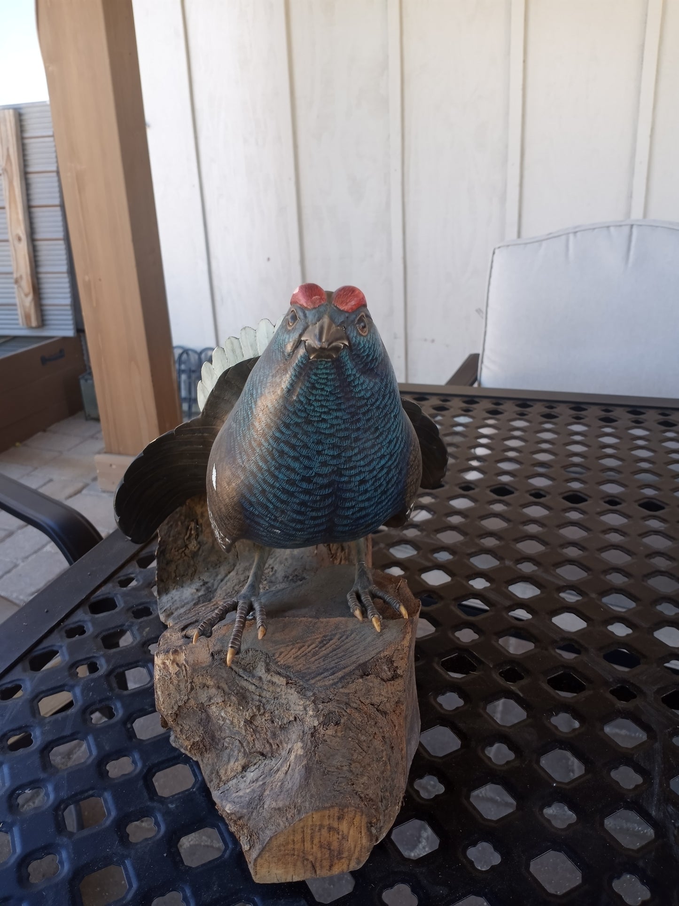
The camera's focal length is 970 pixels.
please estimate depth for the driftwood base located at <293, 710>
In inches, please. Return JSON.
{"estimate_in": 17.6}
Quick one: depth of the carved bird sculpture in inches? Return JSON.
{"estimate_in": 17.9}
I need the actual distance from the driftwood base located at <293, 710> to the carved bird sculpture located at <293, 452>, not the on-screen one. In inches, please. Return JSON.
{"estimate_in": 4.7}
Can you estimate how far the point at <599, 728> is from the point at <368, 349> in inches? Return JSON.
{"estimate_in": 8.8}
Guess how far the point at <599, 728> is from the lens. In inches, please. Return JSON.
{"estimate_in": 19.2}
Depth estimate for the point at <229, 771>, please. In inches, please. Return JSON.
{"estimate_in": 18.1}
